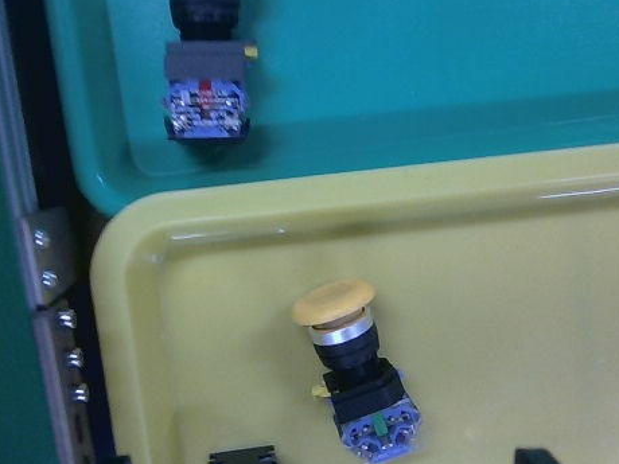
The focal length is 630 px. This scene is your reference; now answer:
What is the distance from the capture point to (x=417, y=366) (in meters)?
0.304

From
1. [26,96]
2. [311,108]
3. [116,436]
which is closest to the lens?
[26,96]

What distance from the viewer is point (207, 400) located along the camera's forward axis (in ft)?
0.974

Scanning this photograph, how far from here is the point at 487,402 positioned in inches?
12.14

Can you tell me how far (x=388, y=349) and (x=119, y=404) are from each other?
12.7cm

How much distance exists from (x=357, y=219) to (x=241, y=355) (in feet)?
0.279

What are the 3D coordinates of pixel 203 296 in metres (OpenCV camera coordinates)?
(-0.049, 0.030, 0.291)

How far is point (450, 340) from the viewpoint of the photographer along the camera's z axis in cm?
30.4

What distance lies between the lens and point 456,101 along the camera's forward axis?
11.51 inches

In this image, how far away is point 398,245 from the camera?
0.297 m

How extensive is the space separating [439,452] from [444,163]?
0.143 m

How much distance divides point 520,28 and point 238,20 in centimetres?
12.8

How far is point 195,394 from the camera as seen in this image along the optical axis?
0.296 meters

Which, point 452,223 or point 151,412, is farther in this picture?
point 452,223

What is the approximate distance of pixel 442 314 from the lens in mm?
302

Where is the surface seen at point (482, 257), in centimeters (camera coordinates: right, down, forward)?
(8.1, 1.2, 30.1)

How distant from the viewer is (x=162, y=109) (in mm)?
281

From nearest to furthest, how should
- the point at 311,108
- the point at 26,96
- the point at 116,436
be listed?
1. the point at 26,96
2. the point at 116,436
3. the point at 311,108

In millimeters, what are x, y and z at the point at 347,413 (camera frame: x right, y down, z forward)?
(17, 81, 278)

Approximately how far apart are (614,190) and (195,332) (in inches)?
8.17

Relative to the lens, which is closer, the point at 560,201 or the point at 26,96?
the point at 26,96

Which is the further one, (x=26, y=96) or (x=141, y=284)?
(x=141, y=284)

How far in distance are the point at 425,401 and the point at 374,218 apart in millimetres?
95
